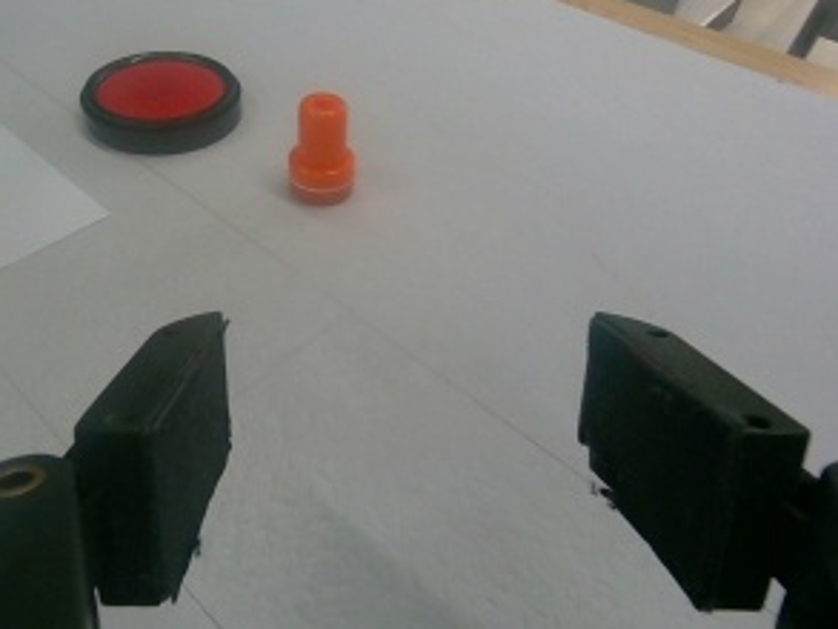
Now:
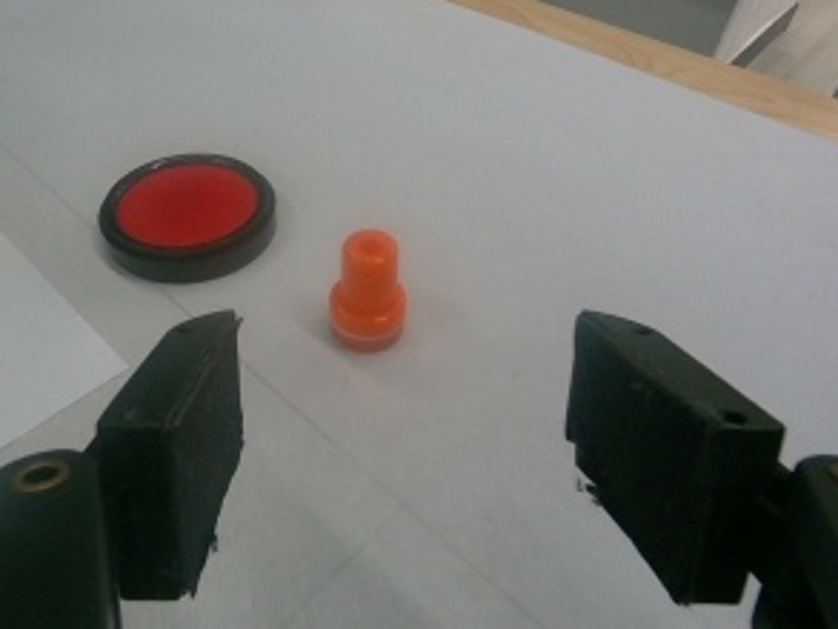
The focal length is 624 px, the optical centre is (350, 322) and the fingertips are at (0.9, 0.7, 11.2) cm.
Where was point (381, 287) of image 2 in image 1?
[333, 142]
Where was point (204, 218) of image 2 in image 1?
[176, 101]
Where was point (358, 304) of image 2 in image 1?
[313, 159]
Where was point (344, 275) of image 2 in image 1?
[300, 135]
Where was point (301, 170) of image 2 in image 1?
[265, 71]
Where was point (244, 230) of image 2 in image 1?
[212, 110]
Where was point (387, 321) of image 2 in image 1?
[338, 176]
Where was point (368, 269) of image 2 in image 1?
[322, 123]
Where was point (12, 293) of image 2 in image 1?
[0, 159]
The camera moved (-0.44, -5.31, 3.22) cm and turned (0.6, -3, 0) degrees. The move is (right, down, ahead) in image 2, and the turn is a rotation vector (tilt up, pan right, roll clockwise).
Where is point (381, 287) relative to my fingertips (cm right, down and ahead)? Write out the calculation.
In image 1: (333, 142)
Lens distortion: small
Without the rotation = (333, 142) rotated by (-0.6, 3, 0) degrees = (366, 149)
Disparity in y = 149 - 287 = -138 px
Pixels from centre = 149 - 322 = -173 px
Depth = (focal length · move down - pixels from centre · move ahead) / disparity = (624 · (-5.31) - (-173) · 3.22) / (-138) = (-3313.44 - (-557.06)) / (-138) = -2756.38 / (-138) = 20.0 cm
Right of the camera = (x - centre x) · depth / focal length = (381 - 350) · 20.0 / 624 = 1.0 cm
Down from the camera = (y - centre y) · depth / focal length = (287 - 322) · 20.0 / 624 = -1.1 cm
From the fingertips = (right, down, depth) - fingertips = (1.0, -1.1, 20.0) - (0.9, 0.7, 11.2) = (0.1, -1.8, 8.8) cm
Between the fingers? no
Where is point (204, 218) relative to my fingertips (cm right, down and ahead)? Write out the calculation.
In image 1: (176, 101)
Lens distortion: small
Without the rotation = (176, 101) rotated by (-0.6, 3, 0) degrees = (211, 111)
Disparity in y = 111 - 218 = -107 px
Pixels from centre = 111 - 322 = -211 px
Depth = (focal length · move down - pixels from centre · move ahead) / disparity = (624 · (-5.31) - (-211) · 3.22) / (-107) = (-3313.44 - (-679.42)) / (-107) = -2634.02 / (-107) = 24.6 cm
Right of the camera = (x - centre x) · depth / focal length = (204 - 350) · 24.6 / 624 = -5.8 cm
Down from the camera = (y - centre y) · depth / focal length = (218 - 322) · 24.6 / 624 = -4.1 cm
From the fingertips = (right, down, depth) - fingertips = (-5.8, -4.1, 24.6) - (0.9, 0.7, 11.2) = (-6.7, -4.8, 13.4) cm
Between the fingers? no
